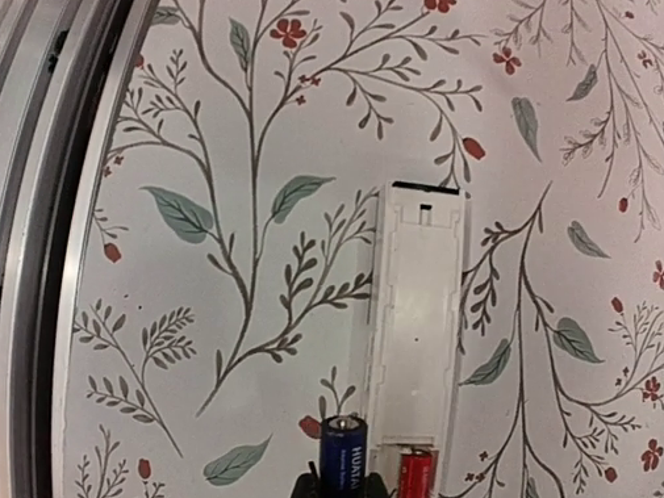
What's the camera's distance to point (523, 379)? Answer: roughly 0.171 m
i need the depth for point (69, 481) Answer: roughly 0.148 m
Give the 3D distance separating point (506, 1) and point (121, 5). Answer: roughly 0.196 m
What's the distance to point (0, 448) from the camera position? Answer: roughly 0.146 m
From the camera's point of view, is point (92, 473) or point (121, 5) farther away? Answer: point (121, 5)
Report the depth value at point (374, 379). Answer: roughly 0.147 m
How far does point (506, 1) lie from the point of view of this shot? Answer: roughly 0.199 m
